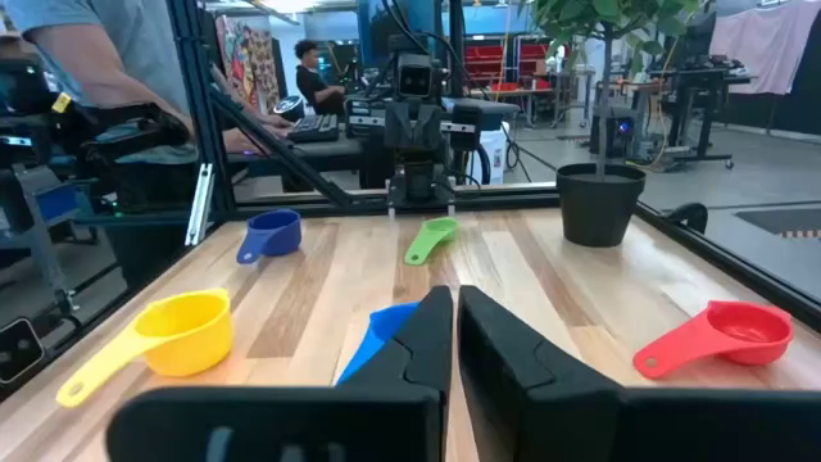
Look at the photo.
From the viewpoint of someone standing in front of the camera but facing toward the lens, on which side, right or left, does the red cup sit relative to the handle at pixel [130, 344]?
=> Left.
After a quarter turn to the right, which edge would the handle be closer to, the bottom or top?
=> Top.
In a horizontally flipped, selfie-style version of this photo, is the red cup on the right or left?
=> Left.
